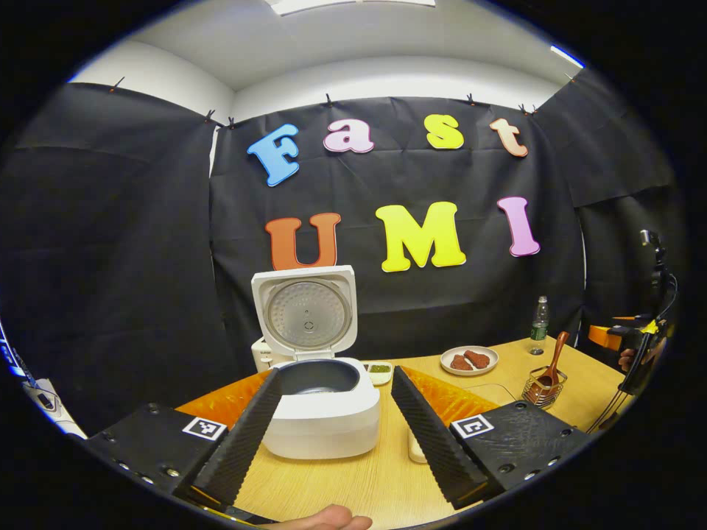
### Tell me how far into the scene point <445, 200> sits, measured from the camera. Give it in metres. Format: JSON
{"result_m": 0.927}

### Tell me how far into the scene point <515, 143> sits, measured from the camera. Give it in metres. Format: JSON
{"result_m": 0.858}

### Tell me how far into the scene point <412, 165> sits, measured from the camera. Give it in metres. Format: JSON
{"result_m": 0.942}

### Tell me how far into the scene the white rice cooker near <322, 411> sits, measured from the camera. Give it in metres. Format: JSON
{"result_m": 0.264}

